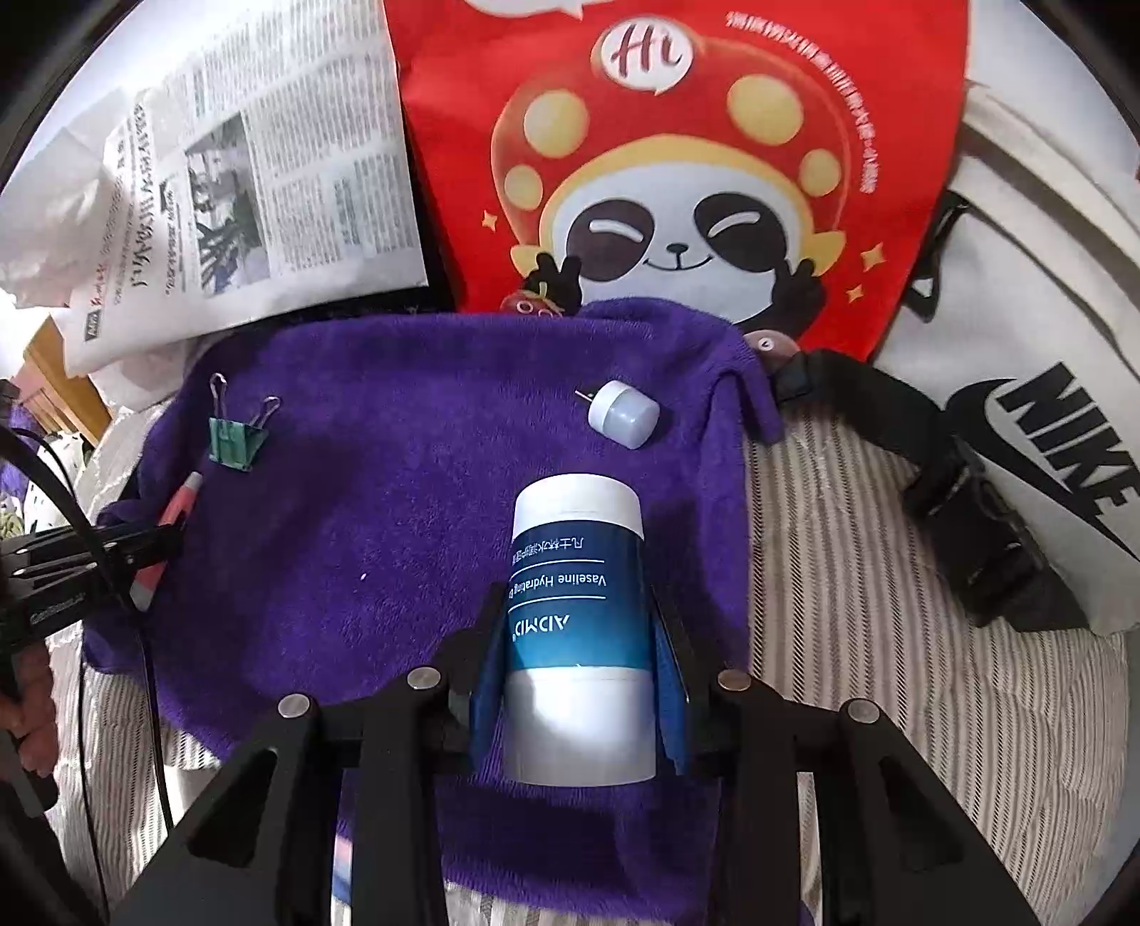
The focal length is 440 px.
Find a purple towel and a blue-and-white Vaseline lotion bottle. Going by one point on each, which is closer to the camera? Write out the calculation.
Purple towel: pixel (322, 573), depth ≈ 16.0 cm
Blue-and-white Vaseline lotion bottle: pixel (579, 644), depth ≈ 8.9 cm
Compare the depths: 8.9 < 16.0
Answer: blue-and-white Vaseline lotion bottle
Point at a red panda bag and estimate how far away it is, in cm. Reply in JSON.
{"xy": [749, 165], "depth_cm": 12.5}
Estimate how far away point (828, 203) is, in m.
0.128
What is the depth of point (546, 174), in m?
0.145
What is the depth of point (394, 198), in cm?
15.2
